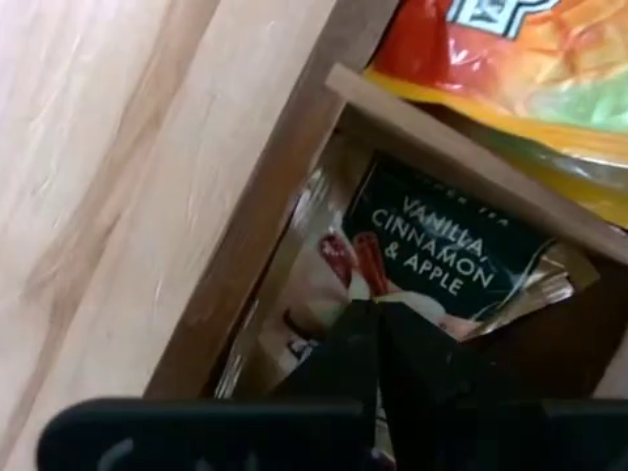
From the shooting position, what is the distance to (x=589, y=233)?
89mm

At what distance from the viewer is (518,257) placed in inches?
4.12

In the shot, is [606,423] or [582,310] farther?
[582,310]

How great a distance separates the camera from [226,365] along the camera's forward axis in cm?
11.1

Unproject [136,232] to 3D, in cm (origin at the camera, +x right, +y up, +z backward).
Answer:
(-4.2, 0.1, -10.3)

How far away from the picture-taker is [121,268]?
4.10 inches

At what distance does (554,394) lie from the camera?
0.352 ft

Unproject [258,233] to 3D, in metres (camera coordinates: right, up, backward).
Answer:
(-0.013, 0.000, -0.104)

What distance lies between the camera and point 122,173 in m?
0.100

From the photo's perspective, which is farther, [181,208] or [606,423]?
[181,208]

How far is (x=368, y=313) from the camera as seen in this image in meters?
0.092

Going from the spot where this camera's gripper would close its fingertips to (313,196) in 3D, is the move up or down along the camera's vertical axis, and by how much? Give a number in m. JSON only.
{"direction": "up", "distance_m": 0.028}

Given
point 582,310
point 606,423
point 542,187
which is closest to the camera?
point 606,423

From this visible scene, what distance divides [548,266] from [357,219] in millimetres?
50

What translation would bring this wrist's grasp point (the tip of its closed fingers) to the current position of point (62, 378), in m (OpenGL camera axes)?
(-0.079, -0.017, 0.000)

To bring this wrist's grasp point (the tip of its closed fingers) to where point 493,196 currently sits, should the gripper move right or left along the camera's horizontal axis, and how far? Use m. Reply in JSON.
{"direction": "right", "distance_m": 0.025}

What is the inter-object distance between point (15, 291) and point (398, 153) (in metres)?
0.097

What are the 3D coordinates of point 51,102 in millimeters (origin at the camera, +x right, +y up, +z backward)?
(-58, 30, -96)

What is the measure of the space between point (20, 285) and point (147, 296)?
0.096ft

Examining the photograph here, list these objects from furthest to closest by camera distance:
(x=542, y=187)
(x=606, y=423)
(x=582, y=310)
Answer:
(x=582, y=310), (x=542, y=187), (x=606, y=423)

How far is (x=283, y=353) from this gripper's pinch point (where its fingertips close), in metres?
0.027

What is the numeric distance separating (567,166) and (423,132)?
3.1 cm

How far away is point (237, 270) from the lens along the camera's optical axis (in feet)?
0.346

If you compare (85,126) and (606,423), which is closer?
(606,423)

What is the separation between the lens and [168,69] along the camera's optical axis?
0.317 feet

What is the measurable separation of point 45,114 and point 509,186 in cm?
10.2
